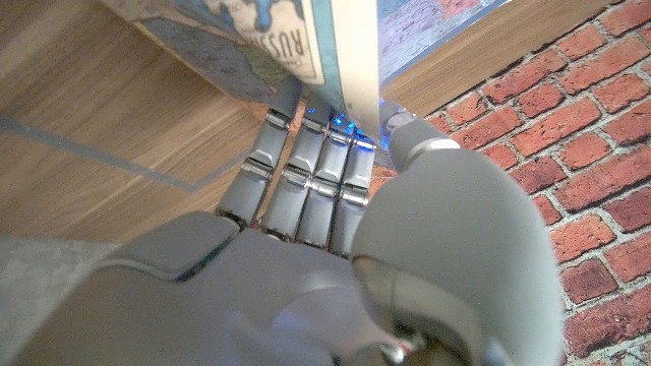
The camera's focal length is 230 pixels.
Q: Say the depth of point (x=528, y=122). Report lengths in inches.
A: 20.7 in
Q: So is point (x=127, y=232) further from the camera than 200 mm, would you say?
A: yes
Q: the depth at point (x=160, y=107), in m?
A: 0.288 m
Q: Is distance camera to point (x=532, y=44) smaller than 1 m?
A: yes
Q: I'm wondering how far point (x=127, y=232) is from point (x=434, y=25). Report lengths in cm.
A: 67.6 cm
